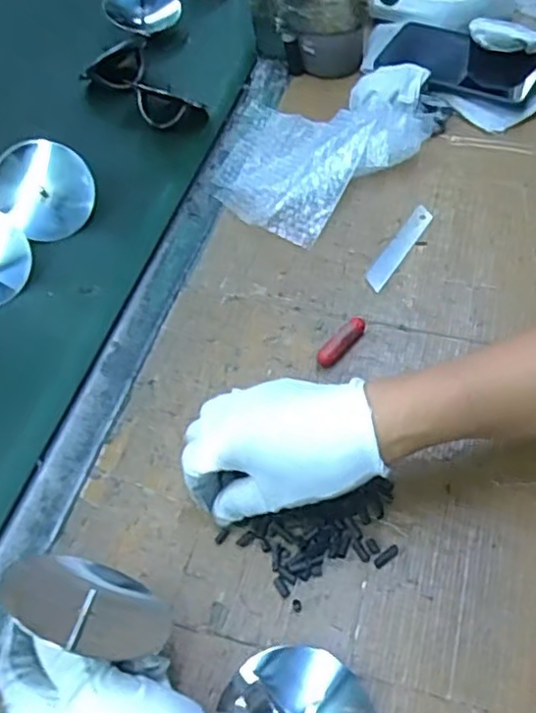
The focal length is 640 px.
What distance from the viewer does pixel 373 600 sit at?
1.224 feet

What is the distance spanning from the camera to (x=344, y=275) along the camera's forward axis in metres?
0.522

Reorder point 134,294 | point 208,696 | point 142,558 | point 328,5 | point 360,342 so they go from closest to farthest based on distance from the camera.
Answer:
point 208,696 → point 142,558 → point 360,342 → point 134,294 → point 328,5

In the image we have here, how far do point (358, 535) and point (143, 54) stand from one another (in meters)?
0.593

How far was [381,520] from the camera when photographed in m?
0.399

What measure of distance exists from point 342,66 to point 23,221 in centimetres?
37.2

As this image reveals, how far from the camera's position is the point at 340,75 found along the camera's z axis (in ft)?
2.265

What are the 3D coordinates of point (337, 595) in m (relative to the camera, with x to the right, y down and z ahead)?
(0.041, 0.141, 0.375)

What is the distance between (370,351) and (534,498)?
152 mm

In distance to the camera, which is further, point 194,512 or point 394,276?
point 394,276

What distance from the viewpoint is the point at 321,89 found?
0.676m

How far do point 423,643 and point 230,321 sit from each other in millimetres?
267

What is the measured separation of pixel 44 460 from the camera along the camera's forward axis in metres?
0.441

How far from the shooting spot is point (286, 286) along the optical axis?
51.8 cm

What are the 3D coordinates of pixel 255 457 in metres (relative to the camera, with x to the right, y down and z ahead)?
(-0.007, 0.056, 0.358)

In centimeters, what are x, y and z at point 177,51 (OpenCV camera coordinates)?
(-10.5, -35.3, 74.6)

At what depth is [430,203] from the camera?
0.562 metres

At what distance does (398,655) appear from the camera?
13.97 inches

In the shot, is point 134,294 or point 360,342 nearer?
point 360,342

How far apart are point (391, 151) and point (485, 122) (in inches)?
4.73

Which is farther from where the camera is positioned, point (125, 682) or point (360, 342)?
point (360, 342)

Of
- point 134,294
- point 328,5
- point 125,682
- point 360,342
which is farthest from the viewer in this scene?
point 328,5

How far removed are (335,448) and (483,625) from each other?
0.136 meters
